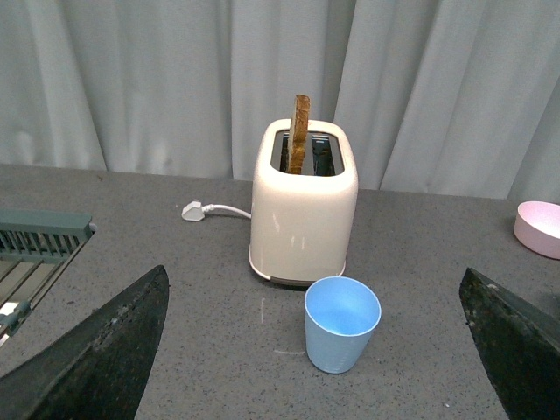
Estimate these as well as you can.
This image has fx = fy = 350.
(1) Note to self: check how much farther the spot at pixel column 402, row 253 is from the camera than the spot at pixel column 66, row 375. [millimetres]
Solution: Approximately 501 mm.
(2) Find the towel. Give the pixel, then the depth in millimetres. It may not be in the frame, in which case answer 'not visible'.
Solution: not visible
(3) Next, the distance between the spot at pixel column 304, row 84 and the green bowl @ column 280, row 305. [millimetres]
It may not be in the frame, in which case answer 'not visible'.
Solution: not visible
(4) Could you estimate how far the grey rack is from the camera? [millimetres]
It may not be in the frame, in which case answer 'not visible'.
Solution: 592 mm, roughly.
